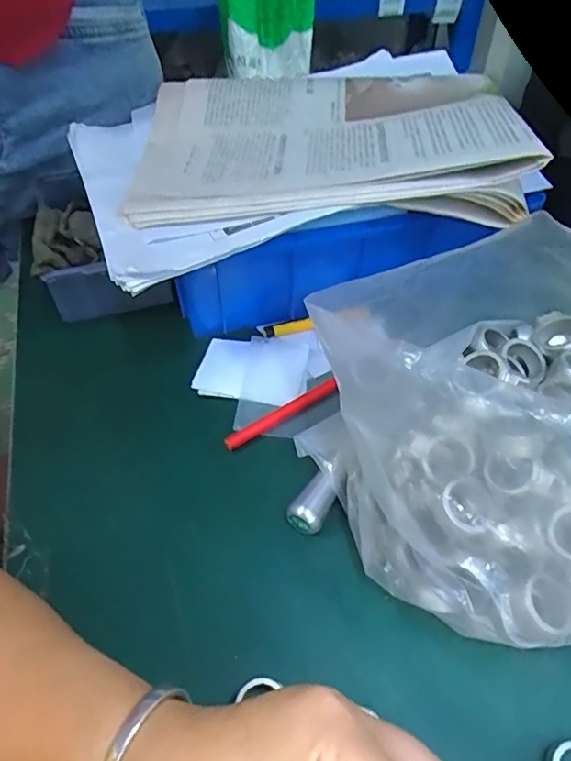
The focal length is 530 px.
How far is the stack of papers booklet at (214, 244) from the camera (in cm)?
41.2
